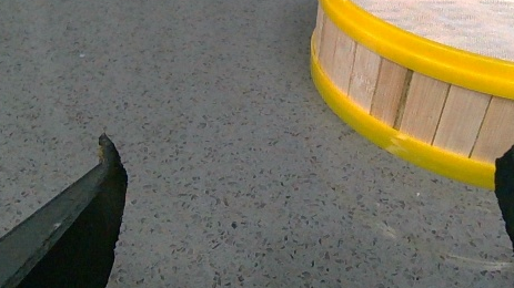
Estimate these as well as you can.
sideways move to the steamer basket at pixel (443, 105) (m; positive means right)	0.07
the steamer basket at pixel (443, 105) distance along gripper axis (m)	0.09
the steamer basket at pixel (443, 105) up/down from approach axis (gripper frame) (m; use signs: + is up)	-0.04
